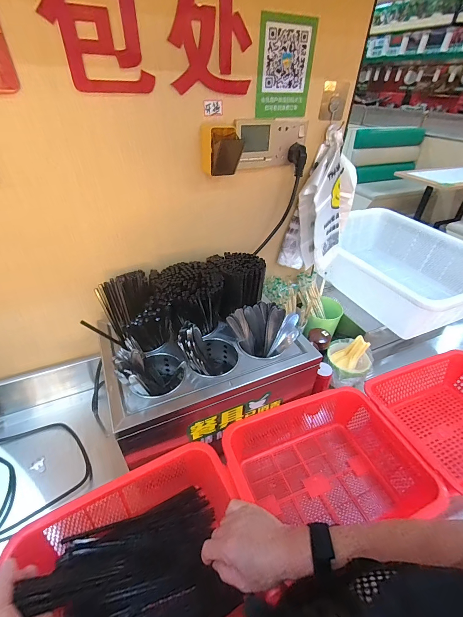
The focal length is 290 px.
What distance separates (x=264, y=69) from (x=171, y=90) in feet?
0.602

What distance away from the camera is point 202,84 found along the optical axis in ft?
1.642

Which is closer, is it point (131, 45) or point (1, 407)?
point (131, 45)

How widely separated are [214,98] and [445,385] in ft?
2.873

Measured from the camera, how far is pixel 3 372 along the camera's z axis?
2.130ft

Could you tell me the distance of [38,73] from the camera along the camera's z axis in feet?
1.344

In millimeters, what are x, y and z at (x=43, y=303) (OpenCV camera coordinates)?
(-384, -10, 594)

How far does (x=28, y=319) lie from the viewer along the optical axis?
60.1 centimetres

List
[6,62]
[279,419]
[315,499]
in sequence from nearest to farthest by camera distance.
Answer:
[6,62] → [315,499] → [279,419]

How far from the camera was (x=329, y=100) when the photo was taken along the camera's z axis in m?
0.613

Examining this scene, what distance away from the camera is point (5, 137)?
43.1 centimetres

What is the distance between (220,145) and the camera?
0.515m

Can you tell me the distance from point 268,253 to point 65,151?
0.498 metres

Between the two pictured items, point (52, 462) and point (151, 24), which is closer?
point (151, 24)

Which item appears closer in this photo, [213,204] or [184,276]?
[184,276]

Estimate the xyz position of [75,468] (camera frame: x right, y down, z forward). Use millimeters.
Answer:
(-327, 335, 608)

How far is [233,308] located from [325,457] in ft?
1.259

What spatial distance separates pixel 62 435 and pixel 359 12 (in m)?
1.037

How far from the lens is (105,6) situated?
0.400 meters

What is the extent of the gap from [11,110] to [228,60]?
1.148ft

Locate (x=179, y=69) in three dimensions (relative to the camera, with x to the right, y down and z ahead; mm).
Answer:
(-86, -392, 475)

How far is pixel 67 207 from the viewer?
1.728 feet

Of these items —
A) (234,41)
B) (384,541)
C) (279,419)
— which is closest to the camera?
(384,541)
